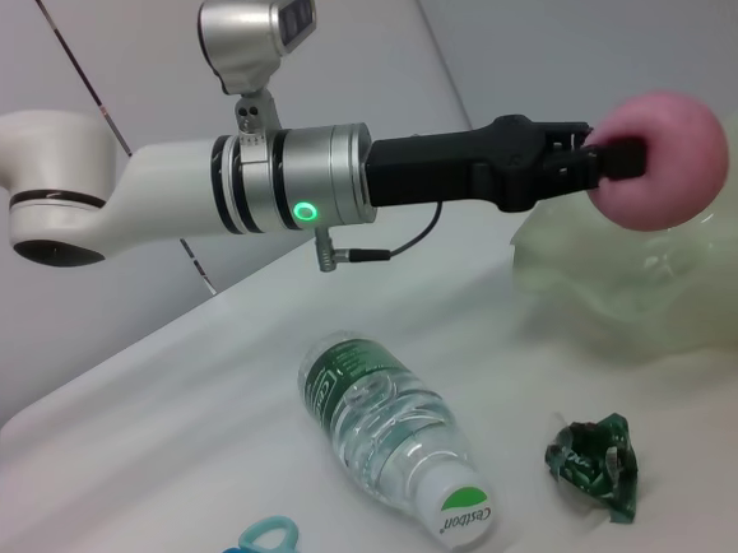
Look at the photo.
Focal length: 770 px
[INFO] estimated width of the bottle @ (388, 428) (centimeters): 5.9
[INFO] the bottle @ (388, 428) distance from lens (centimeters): 36.1
